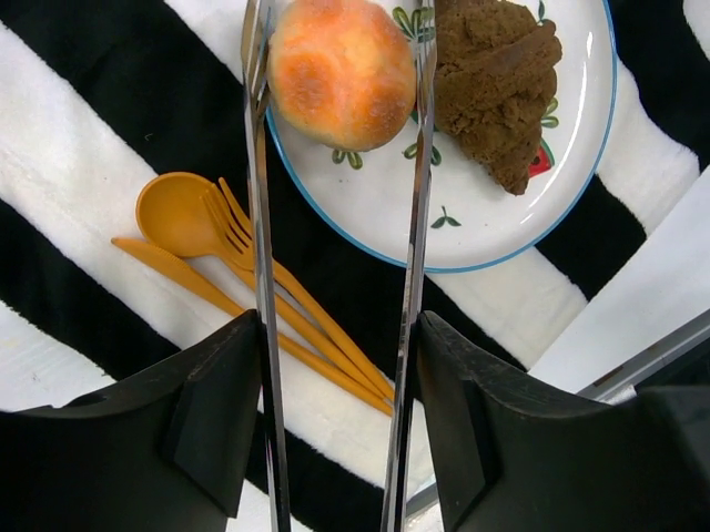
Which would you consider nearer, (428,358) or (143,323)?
(428,358)

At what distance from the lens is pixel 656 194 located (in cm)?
28.9

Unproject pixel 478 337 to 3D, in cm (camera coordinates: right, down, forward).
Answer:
(7.7, 4.2, 27.7)

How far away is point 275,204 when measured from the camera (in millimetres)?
224

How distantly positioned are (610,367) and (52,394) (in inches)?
14.17

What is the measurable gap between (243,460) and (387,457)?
0.172 meters

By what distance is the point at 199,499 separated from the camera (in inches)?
3.50

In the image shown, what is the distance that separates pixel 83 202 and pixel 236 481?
0.513 ft

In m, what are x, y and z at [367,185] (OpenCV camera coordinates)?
(0.005, -0.047, 0.235)

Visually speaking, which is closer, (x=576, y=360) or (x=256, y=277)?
(x=256, y=277)

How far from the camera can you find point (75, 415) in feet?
0.202

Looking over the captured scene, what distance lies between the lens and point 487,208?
25.7cm

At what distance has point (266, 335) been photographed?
5.88 inches

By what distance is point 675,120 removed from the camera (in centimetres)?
28.7

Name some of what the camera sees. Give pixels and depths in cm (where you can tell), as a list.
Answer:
- round golden-orange bun (342, 72)
- dark brown lumpy bread (494, 83): 19.8 cm
- white watermelon plate (477, 237): 25.6 cm

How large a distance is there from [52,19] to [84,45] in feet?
0.048

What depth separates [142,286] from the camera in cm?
21.3

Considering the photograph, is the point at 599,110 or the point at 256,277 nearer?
the point at 256,277
